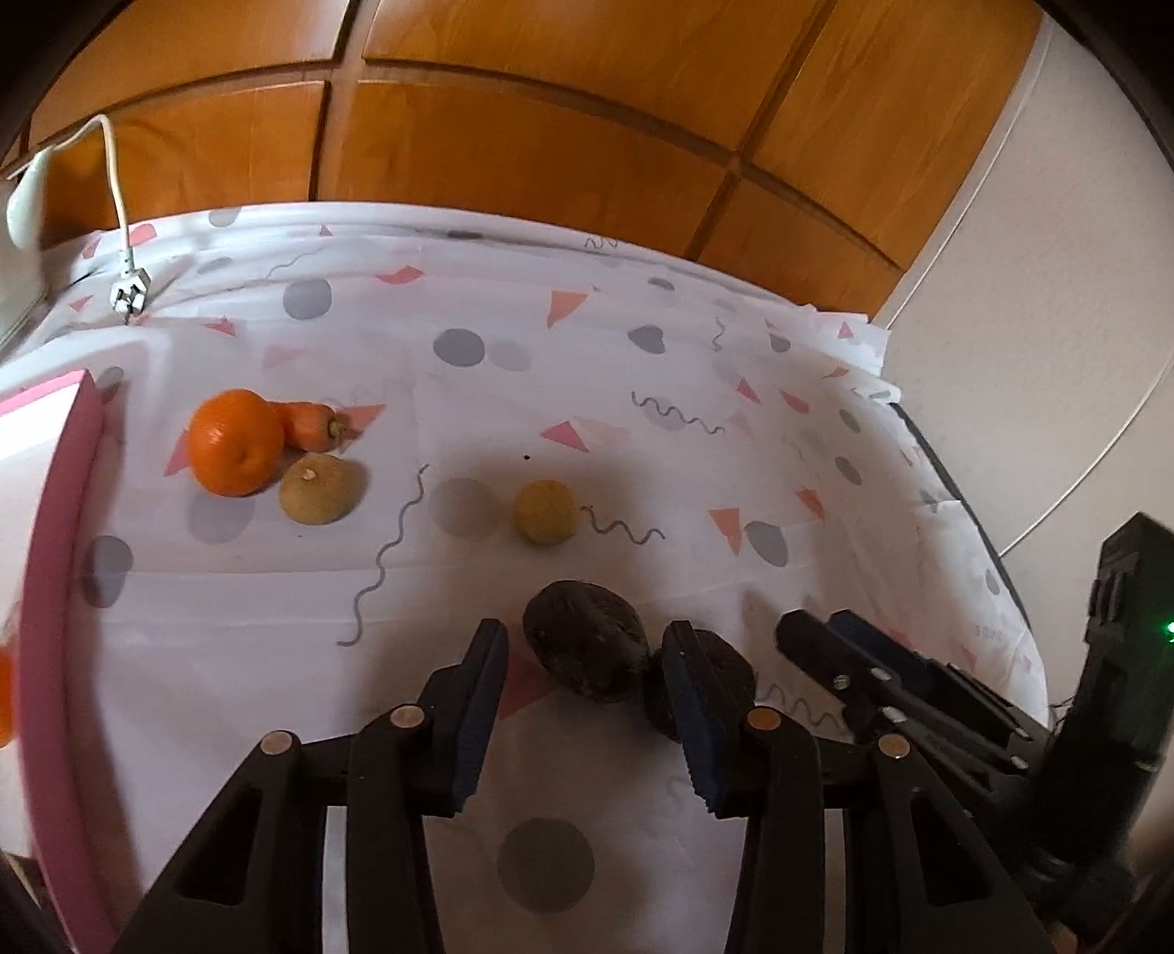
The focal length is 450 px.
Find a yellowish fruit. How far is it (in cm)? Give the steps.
Location: (545, 511)
Opposite edges: (512, 513), (580, 513)
Size in the image = 580 − 512 = 68 px
Physical size ≈ 2.6 cm
Distance from the camera = focal length × physical size / size in the image = 450 × 2.6 / 68 = 17.2 cm
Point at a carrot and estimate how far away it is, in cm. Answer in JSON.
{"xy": [312, 424], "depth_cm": 15.5}
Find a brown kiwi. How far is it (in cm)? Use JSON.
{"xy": [321, 487], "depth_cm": 13.7}
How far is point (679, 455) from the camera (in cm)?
25.1
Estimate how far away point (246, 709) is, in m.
0.098
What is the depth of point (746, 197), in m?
0.373
